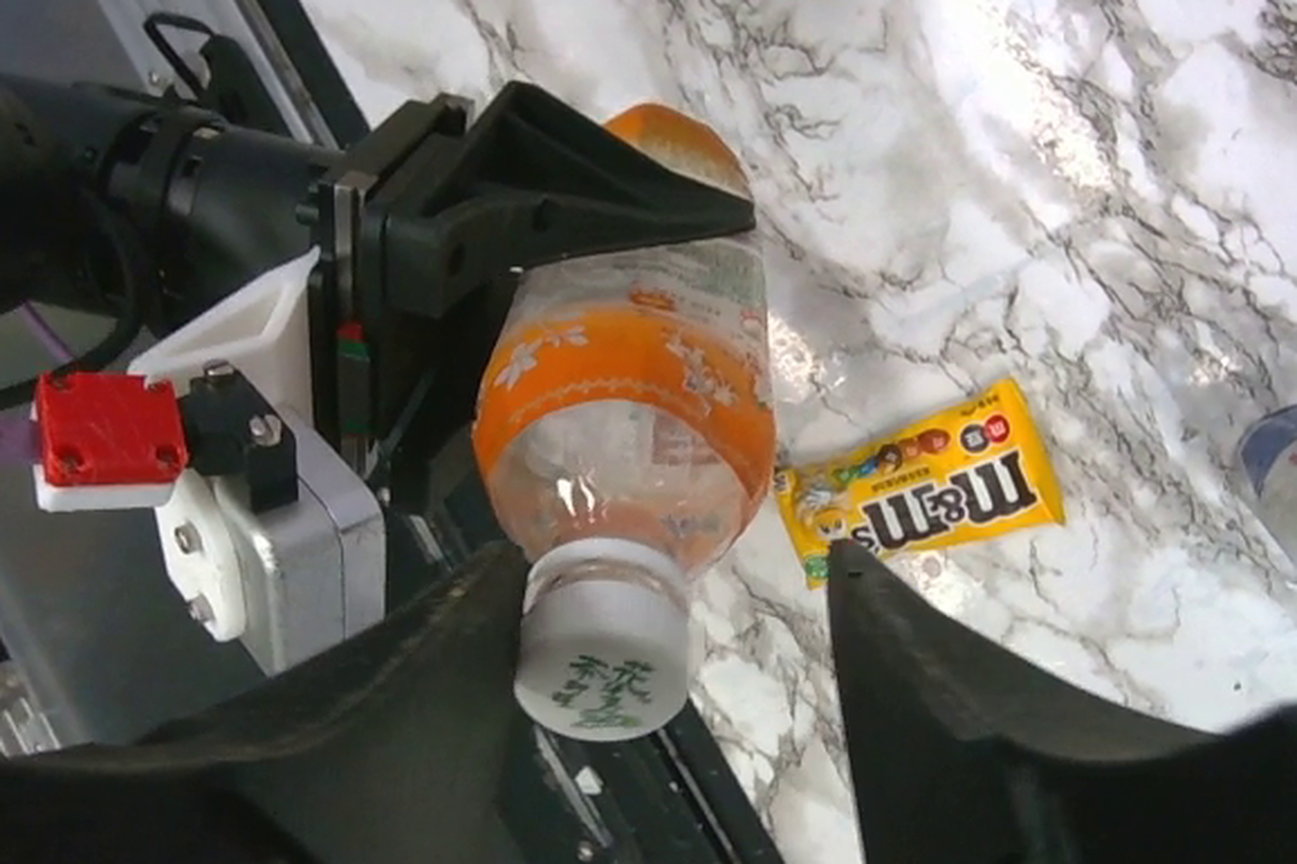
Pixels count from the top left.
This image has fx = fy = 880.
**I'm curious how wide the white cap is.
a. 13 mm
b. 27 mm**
b. 27 mm

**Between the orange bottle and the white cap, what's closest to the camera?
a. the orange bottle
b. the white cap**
b. the white cap

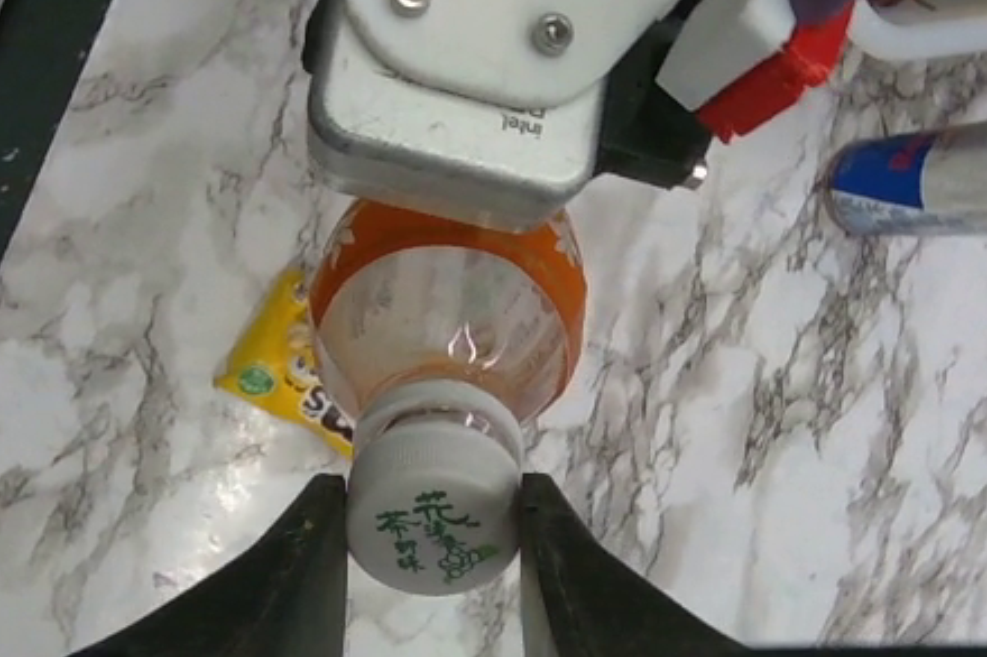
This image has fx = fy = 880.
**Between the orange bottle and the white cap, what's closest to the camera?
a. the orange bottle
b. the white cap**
b. the white cap

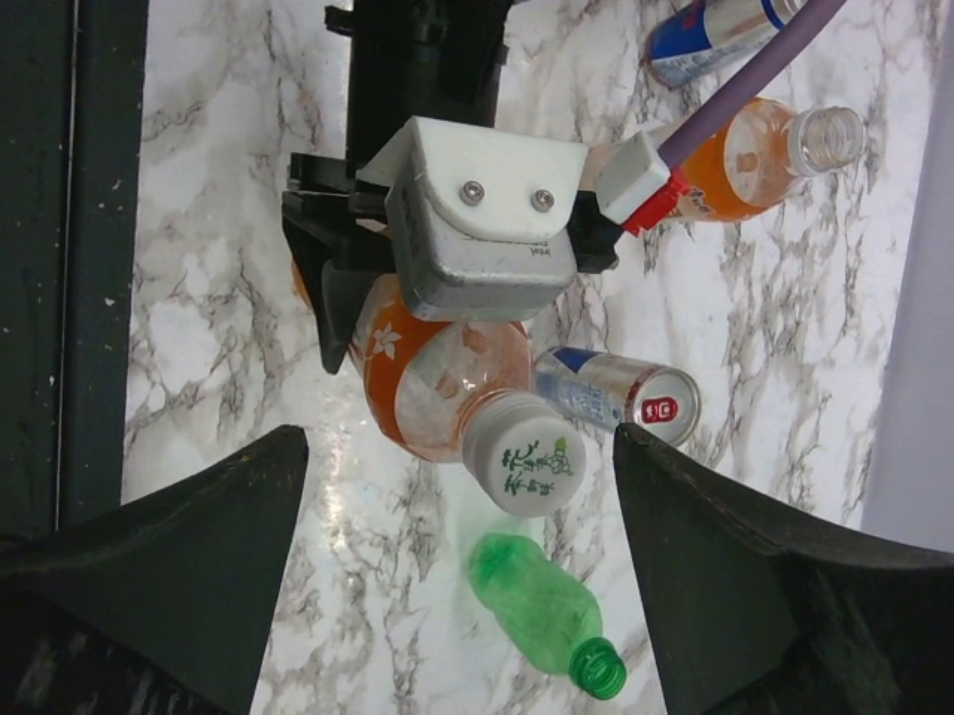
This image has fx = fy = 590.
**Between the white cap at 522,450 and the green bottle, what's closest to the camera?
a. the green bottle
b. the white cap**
b. the white cap

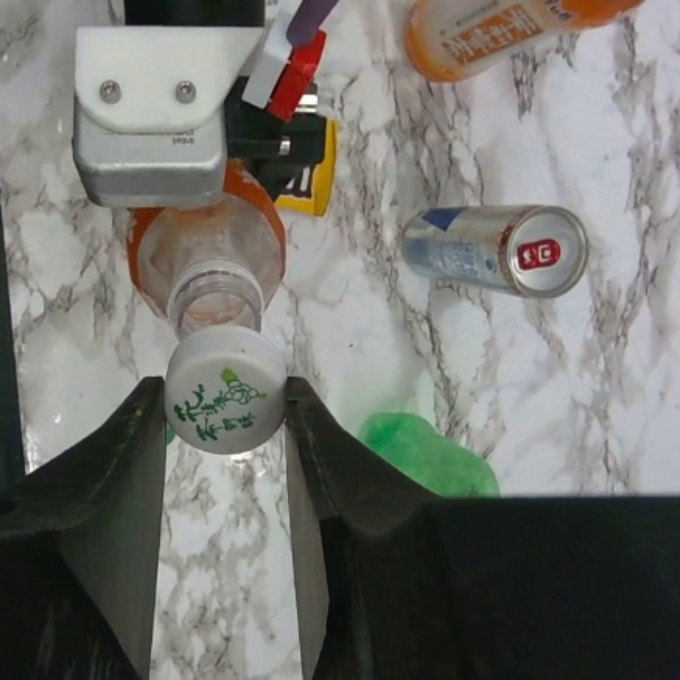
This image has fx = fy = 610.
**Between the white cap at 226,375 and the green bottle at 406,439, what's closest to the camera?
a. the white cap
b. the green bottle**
a. the white cap

